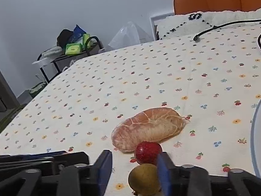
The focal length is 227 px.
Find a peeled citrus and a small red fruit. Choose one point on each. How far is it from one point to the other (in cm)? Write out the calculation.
Peeled citrus: pixel (148, 129), depth ≈ 22.3 cm
Small red fruit: pixel (147, 152), depth ≈ 18.6 cm
Gap in the image plane ≈ 1.5 cm
Depth gap = 22.3 - 18.6 = 3.7 cm
Total distance = √(gap in the image plane² + depth gap²) = √(1.5² + 3.7²) = 4.0 cm
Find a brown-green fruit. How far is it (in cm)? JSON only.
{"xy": [145, 179], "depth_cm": 14.7}
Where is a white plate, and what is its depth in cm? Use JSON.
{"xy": [257, 120], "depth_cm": 14.5}
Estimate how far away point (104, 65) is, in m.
0.466
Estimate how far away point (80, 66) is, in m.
0.516
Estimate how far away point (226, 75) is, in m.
0.277
